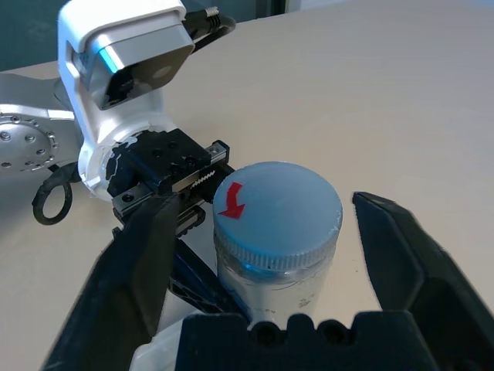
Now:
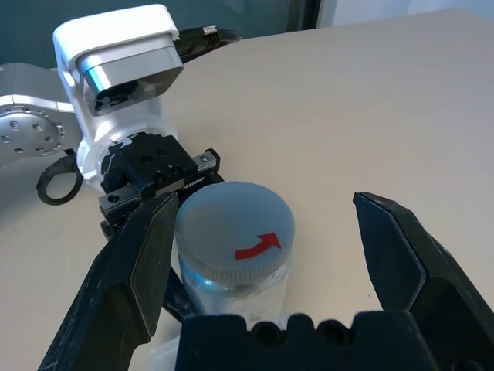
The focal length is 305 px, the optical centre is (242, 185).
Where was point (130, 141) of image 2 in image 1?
[135, 140]
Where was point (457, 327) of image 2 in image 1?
on the gripper
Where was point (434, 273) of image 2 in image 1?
on the gripper
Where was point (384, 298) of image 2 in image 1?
on the gripper
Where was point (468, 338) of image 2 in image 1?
on the gripper
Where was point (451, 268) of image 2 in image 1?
on the gripper
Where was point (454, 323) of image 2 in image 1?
on the gripper
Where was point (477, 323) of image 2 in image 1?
on the gripper
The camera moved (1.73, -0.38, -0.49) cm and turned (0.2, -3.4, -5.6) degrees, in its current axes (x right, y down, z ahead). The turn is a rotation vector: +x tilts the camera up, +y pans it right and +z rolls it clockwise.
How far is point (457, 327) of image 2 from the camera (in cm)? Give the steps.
Same point in image 1: it moves with the camera, so can't triangulate
Depth by eye ~ 7.1 cm
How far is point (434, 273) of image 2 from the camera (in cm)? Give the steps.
Same point in image 1: it moves with the camera, so can't triangulate
Depth by eye ~ 7.6 cm
